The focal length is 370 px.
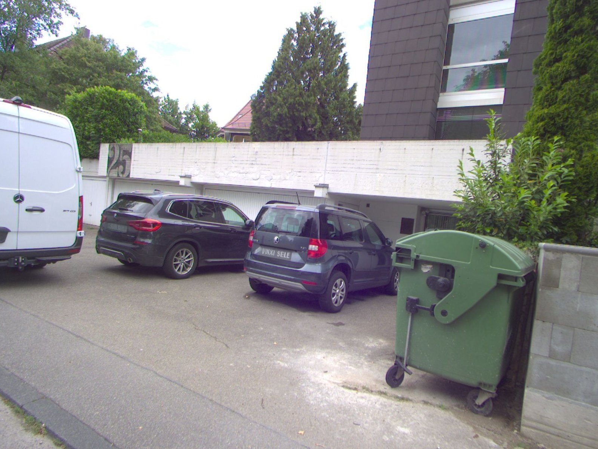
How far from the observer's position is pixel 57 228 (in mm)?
5888

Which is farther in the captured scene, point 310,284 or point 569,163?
point 310,284

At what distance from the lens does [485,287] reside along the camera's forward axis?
281cm

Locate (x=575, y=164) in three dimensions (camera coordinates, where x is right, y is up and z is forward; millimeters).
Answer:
(2971, 621, 3900)

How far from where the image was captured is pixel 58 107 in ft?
68.9

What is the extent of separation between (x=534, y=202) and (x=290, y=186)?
7.15 m

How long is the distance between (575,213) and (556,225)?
0.22 meters

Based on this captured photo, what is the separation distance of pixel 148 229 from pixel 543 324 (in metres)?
6.21

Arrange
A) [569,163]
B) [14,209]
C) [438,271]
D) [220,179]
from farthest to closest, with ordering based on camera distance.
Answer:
[220,179] → [14,209] → [569,163] → [438,271]

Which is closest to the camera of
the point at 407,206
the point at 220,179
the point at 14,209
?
the point at 14,209

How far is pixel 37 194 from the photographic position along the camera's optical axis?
5612 millimetres

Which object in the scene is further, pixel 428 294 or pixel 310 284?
pixel 310 284

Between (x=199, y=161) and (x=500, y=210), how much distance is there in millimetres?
10446

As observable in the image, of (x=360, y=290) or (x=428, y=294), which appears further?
(x=360, y=290)

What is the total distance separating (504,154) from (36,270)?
310 inches

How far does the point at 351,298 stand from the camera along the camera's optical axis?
7181 millimetres

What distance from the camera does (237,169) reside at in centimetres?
1170

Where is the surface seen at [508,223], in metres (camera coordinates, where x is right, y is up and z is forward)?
(2.42, 0.01, 4.18)

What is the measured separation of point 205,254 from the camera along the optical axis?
7728 millimetres

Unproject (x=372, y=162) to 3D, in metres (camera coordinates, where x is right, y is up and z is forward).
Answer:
(1.84, 1.48, 9.26)

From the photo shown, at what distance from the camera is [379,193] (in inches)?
359

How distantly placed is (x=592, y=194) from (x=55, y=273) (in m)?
8.23

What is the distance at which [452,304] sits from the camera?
2953 millimetres
